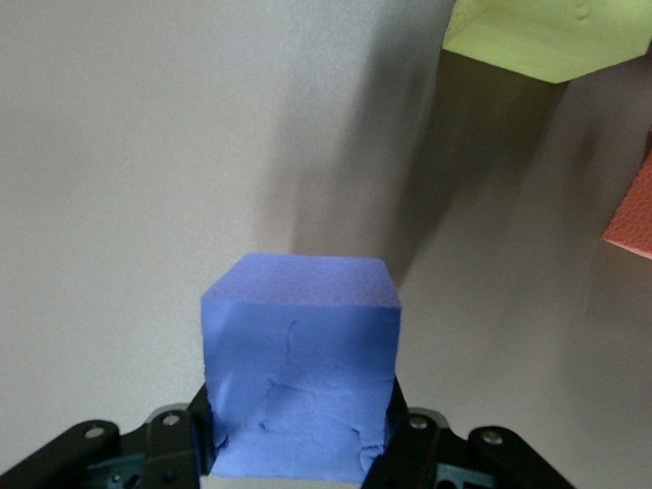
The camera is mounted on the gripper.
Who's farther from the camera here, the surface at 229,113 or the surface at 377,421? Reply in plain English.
I'd go with the surface at 229,113.

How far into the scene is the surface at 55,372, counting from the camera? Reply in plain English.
I'd estimate 0.237 meters.

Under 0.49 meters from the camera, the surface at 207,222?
Yes.

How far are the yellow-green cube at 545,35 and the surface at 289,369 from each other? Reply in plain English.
Looks like 0.156 meters.

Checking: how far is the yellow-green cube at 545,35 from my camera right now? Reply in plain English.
About 0.151 meters from the camera.

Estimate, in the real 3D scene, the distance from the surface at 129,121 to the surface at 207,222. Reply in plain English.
Around 0.065 meters, point to point.

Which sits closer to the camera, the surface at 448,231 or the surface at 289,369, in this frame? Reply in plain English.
It looks like the surface at 289,369 is nearer.

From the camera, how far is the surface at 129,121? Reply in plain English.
Looks like 0.203 meters.

